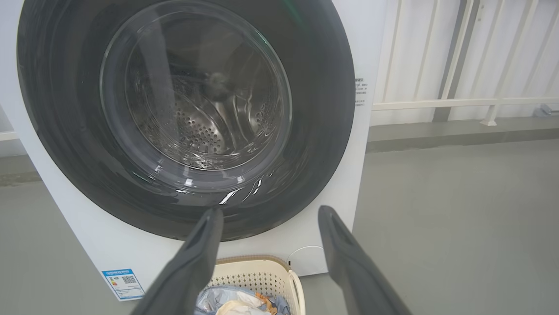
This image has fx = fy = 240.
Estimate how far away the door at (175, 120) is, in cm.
34.3
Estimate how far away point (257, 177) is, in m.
0.45
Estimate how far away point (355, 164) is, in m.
0.47
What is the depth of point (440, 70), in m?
1.28
